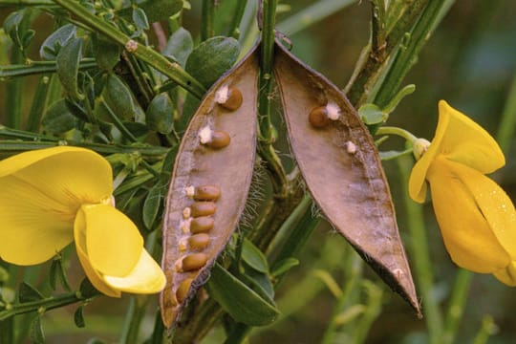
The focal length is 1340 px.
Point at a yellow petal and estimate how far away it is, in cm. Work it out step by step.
Location: (464, 218)
Edges: (439, 157), (487, 271)
Size in the image = √((487 - 439)² + (271 - 157)²) = 124 px
Actual size ≈ 1.8 cm
Distance from the camera = focal length · actual size / size in the image = 1340 · 1.8 / 124 = 19.5 cm
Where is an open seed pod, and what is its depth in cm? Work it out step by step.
Location: (208, 184)
Edges: (168, 326), (254, 49)
Size in the image = √((254 - 168)² + (326 - 49)²) = 290 px
Actual size ≈ 4.1 cm
Distance from the camera = focal length · actual size / size in the image = 1340 · 4.1 / 290 = 18.9 cm
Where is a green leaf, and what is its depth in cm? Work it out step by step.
Location: (240, 299)
Edges: (210, 277), (271, 322)
Size in the image = √((271 - 210)² + (322 - 277)²) = 76 px
Actual size ≈ 1.1 cm
Distance from the camera = focal length · actual size / size in the image = 1340 · 1.1 / 76 = 19.4 cm
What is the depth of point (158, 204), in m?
0.195
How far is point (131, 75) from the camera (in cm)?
19.9
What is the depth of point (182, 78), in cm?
19.1
